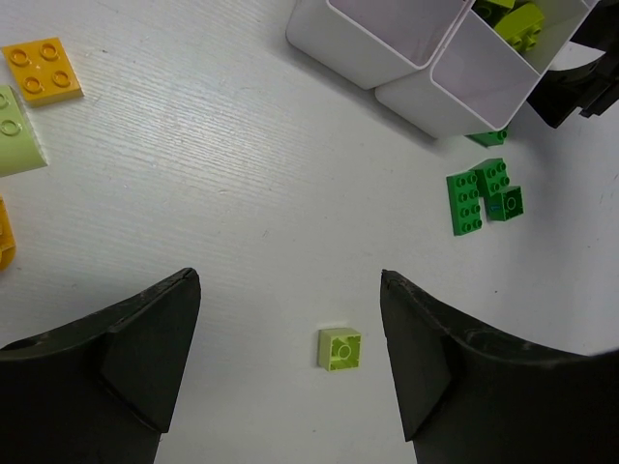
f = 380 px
Answer right or left: which side of the green brick at (x=462, y=190) is the gripper on in the image?
Answer: left
If the camera stays put, does the orange lego at (x=40, y=65) need to go right or left to end up horizontally centred?
Answer: right
Regarding the picture, is the green brick at (x=462, y=190) down or up from the orange lego at (x=40, y=65)?
Answer: down
